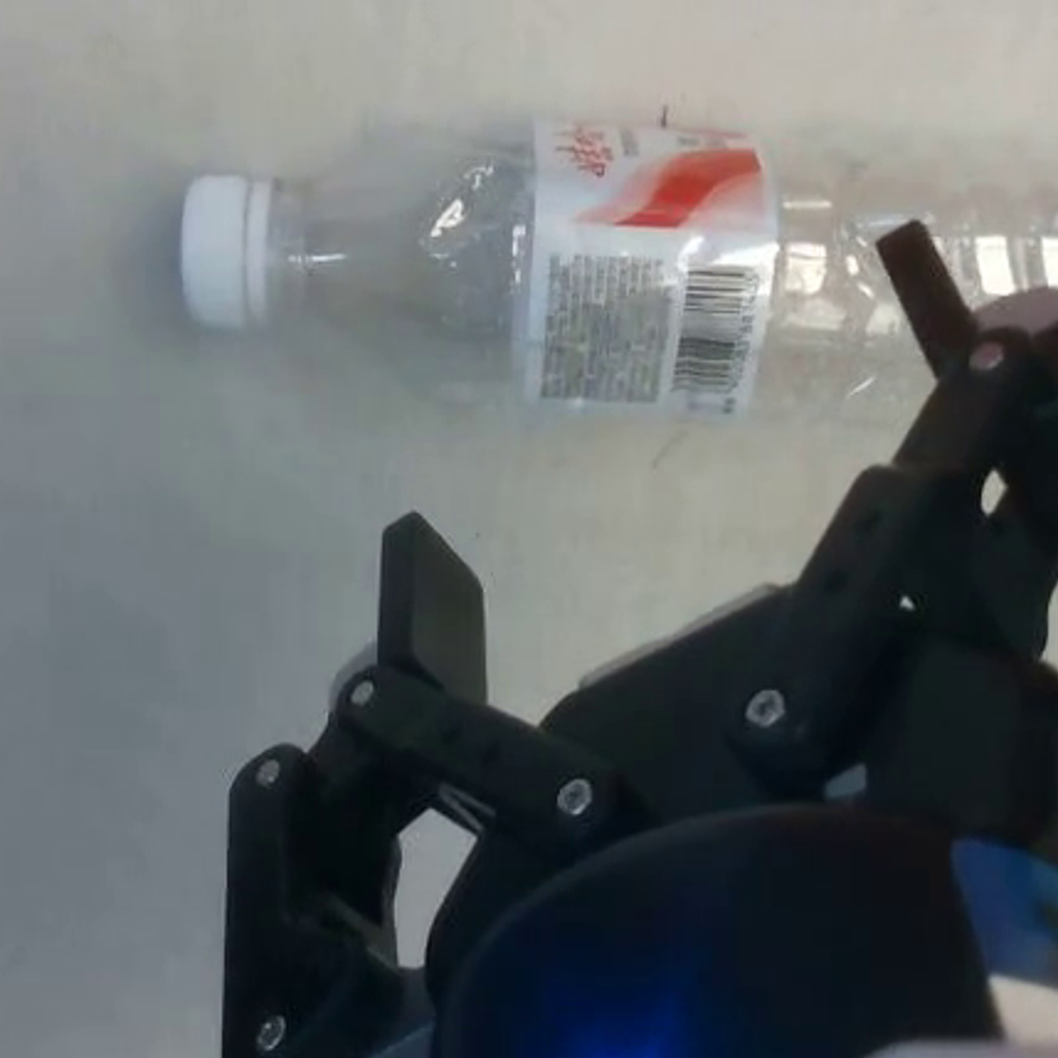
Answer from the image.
Compared with the white cap at (x=220, y=223), is the label at (x=654, y=247) the object that calls for a wider grip from the robot hand?
=> yes
Scanning the image like a line of Arabic text, which would you come to first, the bottle at (x=551, y=265) or the white cap at (x=220, y=223)?
=> the bottle
To crop this photo so the label at (x=654, y=247) stays in but the white cap at (x=220, y=223) is cut off, which side should I trim from, right or left?
=> left
